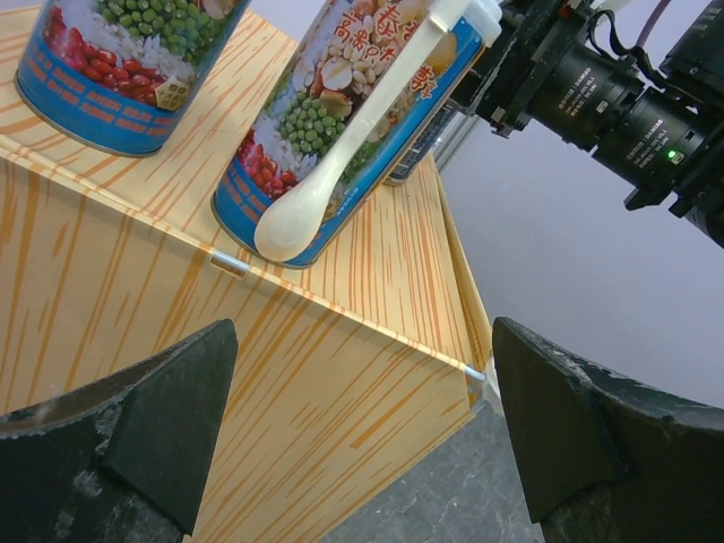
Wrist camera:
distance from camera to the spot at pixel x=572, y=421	9 cm
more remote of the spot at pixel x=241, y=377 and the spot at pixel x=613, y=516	The spot at pixel x=241, y=377
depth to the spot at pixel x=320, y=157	18 cm
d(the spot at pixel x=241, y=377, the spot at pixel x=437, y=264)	16 cm
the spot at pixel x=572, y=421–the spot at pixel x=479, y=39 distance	15 cm
